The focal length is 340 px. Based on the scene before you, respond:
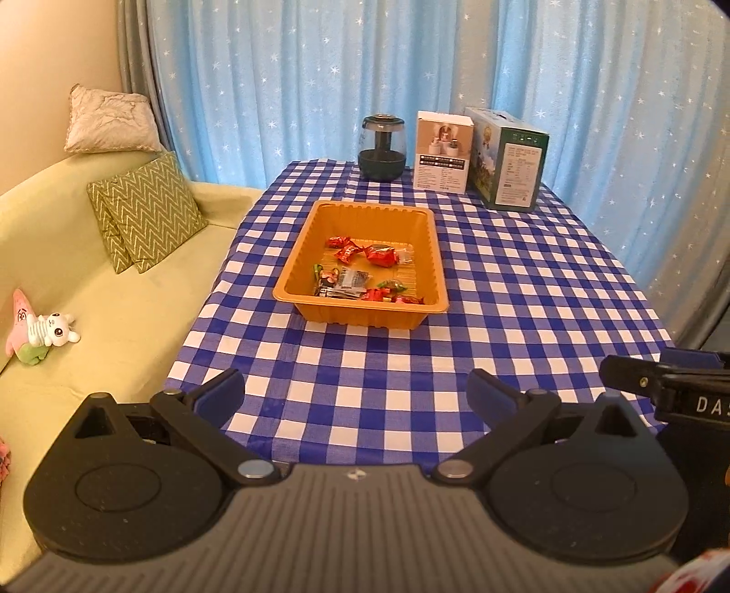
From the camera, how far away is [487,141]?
0.699 m

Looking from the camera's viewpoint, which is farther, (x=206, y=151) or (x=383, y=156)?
(x=206, y=151)

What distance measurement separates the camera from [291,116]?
1115 mm

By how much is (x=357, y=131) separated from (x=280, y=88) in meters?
0.327

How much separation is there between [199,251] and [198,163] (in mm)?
496

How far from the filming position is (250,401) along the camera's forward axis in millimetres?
362

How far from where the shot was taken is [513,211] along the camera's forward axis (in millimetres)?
734

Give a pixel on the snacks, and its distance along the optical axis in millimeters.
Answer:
(351, 279), 481 millimeters

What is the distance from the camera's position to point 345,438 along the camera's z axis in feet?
1.083

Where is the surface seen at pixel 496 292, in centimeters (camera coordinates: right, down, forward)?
(22.7, 0.6, 51.7)

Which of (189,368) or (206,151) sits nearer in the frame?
(189,368)

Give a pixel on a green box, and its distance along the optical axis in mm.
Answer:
(511,164), 663 mm

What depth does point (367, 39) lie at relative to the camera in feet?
2.787

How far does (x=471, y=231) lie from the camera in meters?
0.656

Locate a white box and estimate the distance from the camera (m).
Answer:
[443,155], 0.749 m

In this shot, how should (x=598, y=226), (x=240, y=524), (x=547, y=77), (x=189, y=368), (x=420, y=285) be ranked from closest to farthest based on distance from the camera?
1. (x=240, y=524)
2. (x=189, y=368)
3. (x=420, y=285)
4. (x=547, y=77)
5. (x=598, y=226)

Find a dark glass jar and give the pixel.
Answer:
(382, 146)

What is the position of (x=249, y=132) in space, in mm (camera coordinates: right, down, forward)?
(-427, -623, 1217)

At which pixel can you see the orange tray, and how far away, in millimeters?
(292, 265), 456 millimeters

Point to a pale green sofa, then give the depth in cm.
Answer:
(114, 329), 86.1 cm

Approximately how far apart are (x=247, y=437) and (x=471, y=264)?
452 millimetres

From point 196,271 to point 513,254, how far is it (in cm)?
98.6

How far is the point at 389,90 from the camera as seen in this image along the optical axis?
3.077ft
